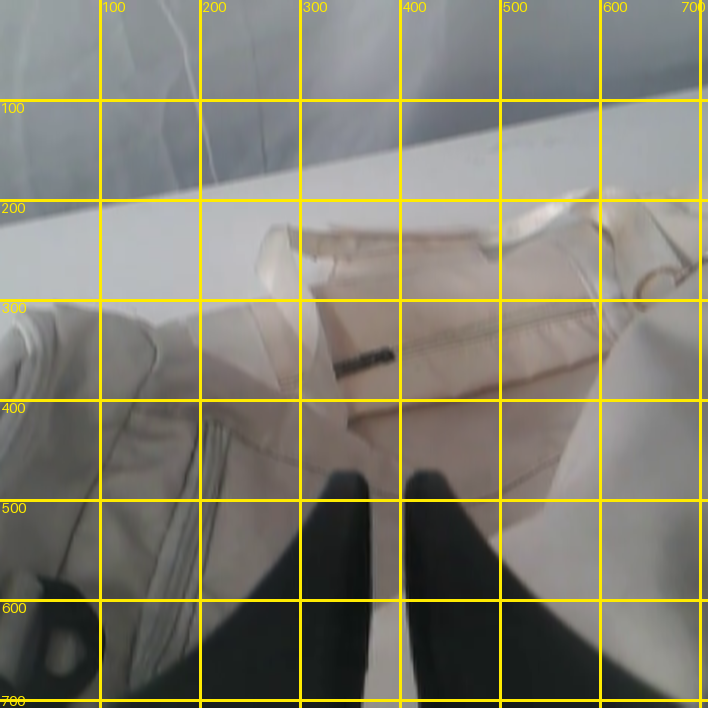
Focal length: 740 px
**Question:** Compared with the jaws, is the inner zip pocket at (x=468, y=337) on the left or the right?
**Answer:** right

